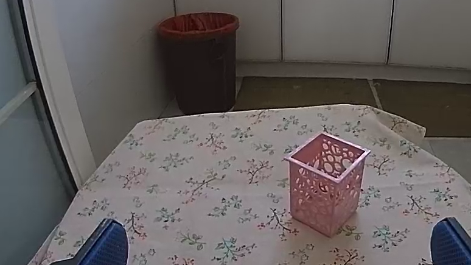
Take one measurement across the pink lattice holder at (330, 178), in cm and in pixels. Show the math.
Physical size ≈ 12.0 cm
Edge pixels: (305, 223), (339, 138)
Size in the image = sqrt((339 - 305)^2 + (223 - 138)^2) = 92 px
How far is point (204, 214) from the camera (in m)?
0.507
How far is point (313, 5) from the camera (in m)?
1.306
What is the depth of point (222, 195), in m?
0.541
